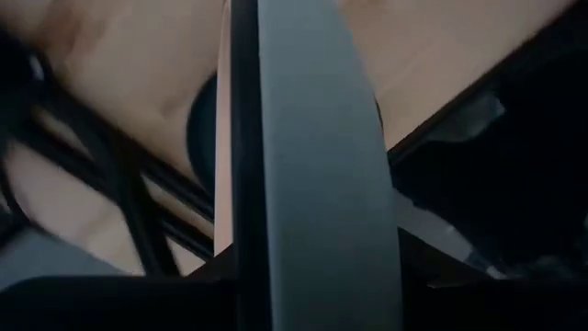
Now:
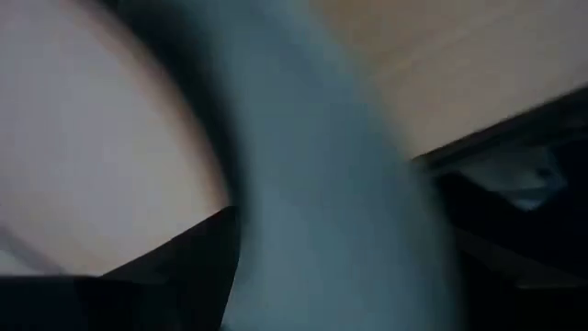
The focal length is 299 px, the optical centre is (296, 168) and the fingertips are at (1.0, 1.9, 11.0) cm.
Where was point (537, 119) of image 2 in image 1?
[491, 80]
